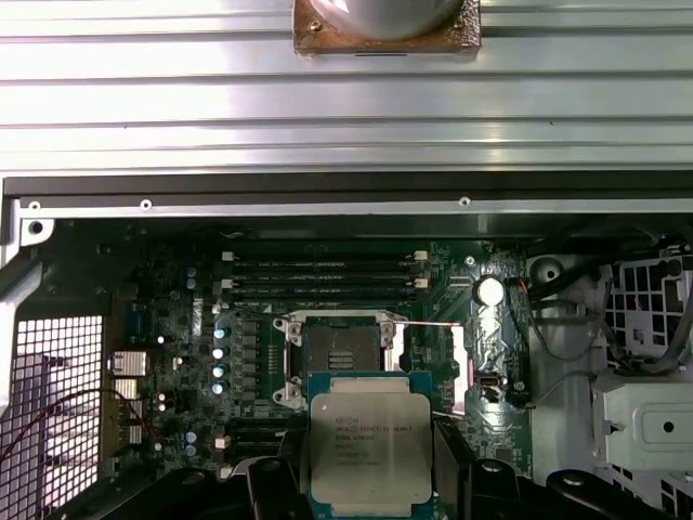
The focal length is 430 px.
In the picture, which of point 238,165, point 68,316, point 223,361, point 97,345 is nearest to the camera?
point 68,316

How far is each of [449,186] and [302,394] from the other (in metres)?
0.205

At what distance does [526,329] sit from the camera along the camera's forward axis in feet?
1.068

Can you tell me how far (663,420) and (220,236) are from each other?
309 mm

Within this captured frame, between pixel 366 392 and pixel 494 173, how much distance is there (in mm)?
106

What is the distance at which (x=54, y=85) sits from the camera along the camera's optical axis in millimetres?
361

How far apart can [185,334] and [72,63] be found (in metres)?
0.253

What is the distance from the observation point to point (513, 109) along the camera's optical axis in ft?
1.160

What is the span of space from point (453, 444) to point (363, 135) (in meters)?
0.280

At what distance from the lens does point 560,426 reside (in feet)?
1.089

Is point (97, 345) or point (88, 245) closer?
point (88, 245)

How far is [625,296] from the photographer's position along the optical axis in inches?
12.03

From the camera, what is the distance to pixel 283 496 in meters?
0.092

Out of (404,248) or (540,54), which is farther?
(540,54)

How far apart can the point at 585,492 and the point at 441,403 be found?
0.231 meters

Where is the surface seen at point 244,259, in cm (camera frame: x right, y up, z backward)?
(-7.9, 0.4, -33.0)

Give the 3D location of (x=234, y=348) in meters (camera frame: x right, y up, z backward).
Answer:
(-0.086, -0.063, -0.327)

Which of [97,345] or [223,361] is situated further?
[223,361]

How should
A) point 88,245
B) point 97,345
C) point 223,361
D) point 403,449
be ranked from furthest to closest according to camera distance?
point 223,361, point 97,345, point 88,245, point 403,449

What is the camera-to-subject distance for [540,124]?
1.155 ft

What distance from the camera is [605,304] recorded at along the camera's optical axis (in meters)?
0.325

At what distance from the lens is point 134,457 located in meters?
0.314

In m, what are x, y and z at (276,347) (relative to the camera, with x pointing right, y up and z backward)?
(-0.054, -0.062, -0.326)
